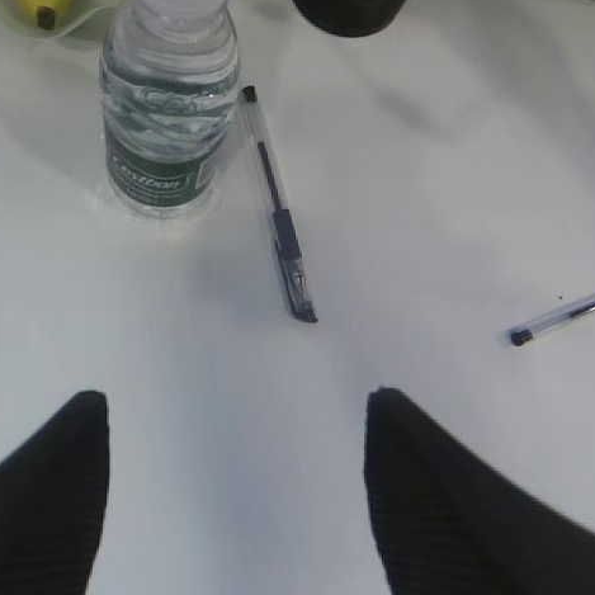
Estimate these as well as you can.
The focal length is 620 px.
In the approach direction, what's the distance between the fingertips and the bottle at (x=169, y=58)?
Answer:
0.146 meters.
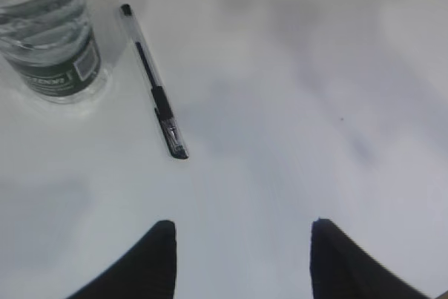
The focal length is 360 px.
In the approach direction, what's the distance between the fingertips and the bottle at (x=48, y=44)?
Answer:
0.119 meters.
